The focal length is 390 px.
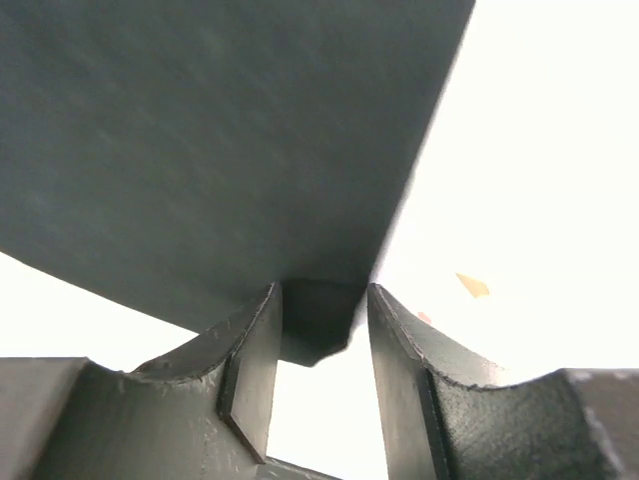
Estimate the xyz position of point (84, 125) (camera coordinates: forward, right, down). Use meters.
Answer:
(0.147, -0.092, -0.045)

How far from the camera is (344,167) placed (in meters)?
0.131

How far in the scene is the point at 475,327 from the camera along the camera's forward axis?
15.4 centimetres

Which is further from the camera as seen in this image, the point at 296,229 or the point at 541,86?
the point at 296,229

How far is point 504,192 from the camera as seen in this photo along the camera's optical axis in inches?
5.15

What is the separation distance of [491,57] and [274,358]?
0.371ft

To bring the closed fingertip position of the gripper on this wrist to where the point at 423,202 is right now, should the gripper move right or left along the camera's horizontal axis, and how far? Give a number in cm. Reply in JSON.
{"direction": "right", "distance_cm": 3.5}

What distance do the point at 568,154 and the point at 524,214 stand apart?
23 mm

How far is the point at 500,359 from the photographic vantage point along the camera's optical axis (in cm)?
15.8

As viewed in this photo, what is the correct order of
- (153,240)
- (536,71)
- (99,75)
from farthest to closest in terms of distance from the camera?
(153,240) → (99,75) → (536,71)

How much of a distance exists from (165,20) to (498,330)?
0.162m

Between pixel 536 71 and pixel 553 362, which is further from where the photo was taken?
pixel 553 362

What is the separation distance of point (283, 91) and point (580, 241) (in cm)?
11.1

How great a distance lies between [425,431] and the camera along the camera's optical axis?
6.4 centimetres

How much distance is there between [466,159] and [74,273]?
0.177 metres

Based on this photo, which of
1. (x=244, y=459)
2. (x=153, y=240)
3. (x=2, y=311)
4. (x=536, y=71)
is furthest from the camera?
(x=2, y=311)

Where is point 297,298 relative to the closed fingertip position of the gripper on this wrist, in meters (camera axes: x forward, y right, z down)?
(0.008, -0.011, 0.003)

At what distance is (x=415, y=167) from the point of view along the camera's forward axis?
13.3 centimetres

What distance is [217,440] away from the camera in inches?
2.58

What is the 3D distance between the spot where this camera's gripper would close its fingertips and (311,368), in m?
0.052

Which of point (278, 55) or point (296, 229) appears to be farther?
point (296, 229)

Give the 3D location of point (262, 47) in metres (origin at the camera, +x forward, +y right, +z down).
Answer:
(0.122, -0.020, -0.062)

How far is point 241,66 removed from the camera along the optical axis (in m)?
0.126

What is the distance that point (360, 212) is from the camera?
0.137 meters

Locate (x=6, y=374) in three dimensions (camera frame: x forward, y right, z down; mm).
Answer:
(33, -28, 11)

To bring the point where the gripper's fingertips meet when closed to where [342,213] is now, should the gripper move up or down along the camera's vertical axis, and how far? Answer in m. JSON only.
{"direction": "up", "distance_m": 0.029}

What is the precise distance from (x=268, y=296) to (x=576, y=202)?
105 millimetres
